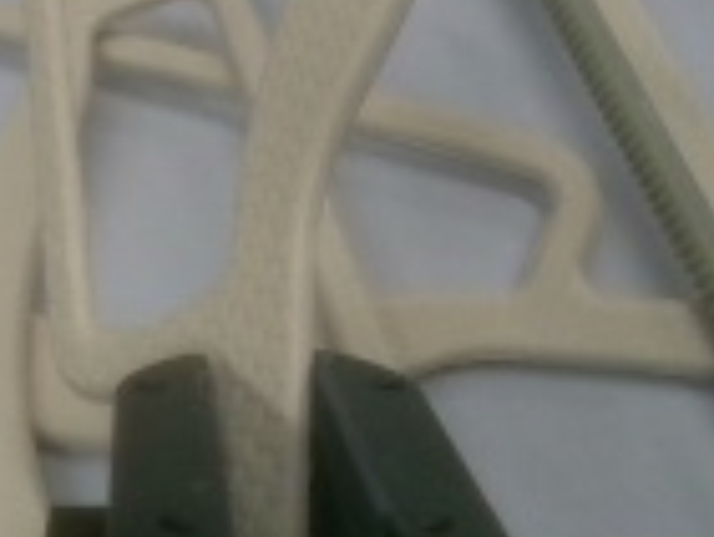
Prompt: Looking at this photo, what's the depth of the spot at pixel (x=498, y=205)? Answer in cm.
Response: ~17.8 centimetres

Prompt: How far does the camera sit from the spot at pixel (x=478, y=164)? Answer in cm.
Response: ~18.1 centimetres

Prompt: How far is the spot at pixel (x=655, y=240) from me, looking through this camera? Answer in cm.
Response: ~17.4 centimetres

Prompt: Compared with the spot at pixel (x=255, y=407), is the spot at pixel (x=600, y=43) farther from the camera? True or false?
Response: True

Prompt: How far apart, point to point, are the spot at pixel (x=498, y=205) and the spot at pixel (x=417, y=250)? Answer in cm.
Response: ~1.5 centimetres

